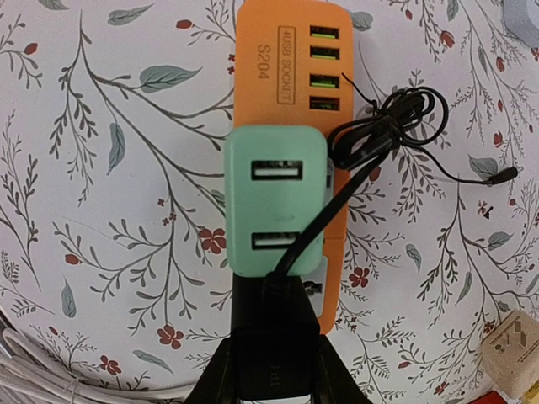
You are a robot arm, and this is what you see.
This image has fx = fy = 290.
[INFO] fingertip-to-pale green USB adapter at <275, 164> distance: 64mm
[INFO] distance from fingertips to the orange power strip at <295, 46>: 119mm
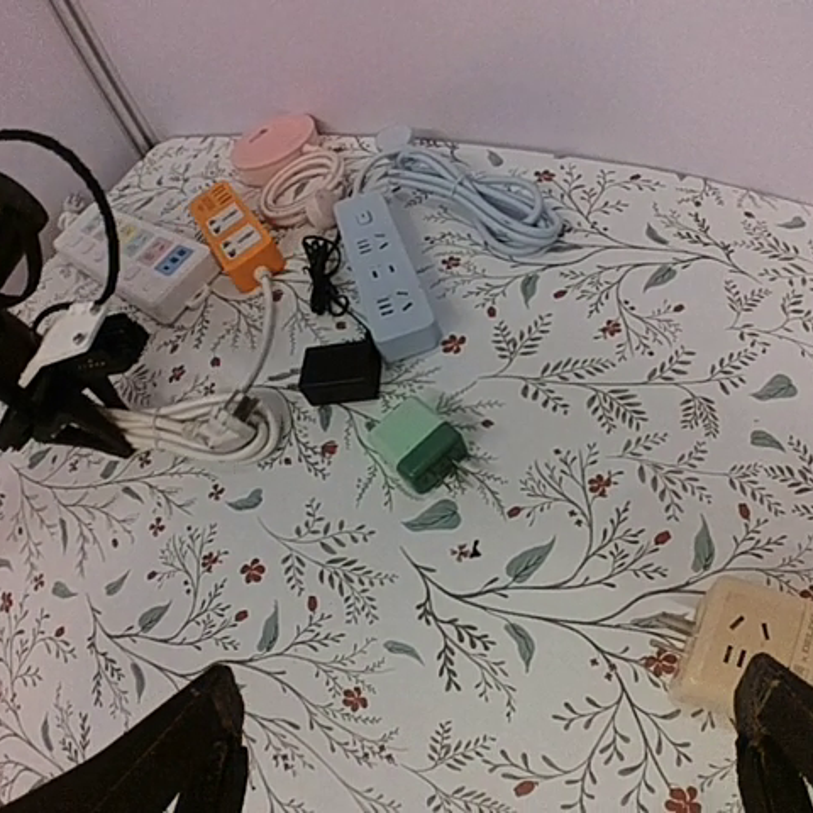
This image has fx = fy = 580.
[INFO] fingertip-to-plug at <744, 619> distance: 172mm
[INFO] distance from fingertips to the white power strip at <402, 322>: 308mm
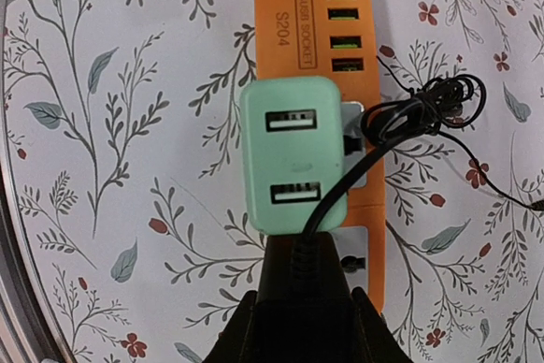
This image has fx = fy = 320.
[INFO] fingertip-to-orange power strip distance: 102mm
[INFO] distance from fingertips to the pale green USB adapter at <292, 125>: 58mm
